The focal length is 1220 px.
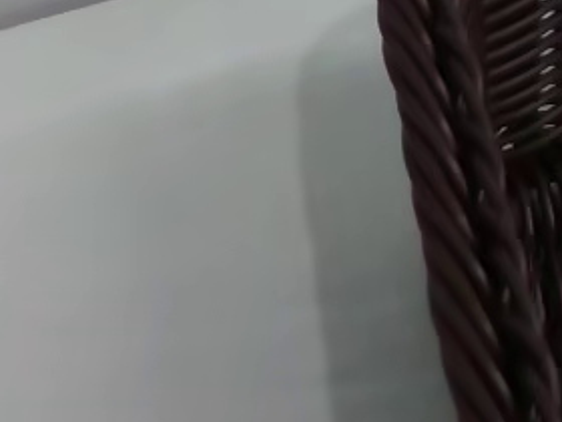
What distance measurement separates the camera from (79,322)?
0.348 metres

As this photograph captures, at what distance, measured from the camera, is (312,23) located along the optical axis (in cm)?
41.4

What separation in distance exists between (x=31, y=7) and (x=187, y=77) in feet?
0.223

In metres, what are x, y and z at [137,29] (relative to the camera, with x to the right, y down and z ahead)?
(-0.049, -0.062, 0.415)

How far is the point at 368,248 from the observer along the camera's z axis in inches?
14.13

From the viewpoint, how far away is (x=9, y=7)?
422mm

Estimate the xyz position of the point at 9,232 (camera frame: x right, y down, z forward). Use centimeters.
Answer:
(-8.2, 0.6, 36.7)

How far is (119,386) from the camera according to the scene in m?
0.336

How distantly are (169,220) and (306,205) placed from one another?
41 millimetres

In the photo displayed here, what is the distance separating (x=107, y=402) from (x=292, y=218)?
0.078 meters

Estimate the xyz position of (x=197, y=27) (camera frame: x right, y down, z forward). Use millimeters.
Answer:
(-29, -63, 415)

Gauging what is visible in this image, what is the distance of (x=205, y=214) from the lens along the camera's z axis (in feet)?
1.207

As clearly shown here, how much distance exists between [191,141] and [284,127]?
0.097 feet

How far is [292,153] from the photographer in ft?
1.247

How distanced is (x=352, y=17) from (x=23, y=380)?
0.547 ft

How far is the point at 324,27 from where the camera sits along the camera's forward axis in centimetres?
41.3

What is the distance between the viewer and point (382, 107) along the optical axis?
1.282 ft
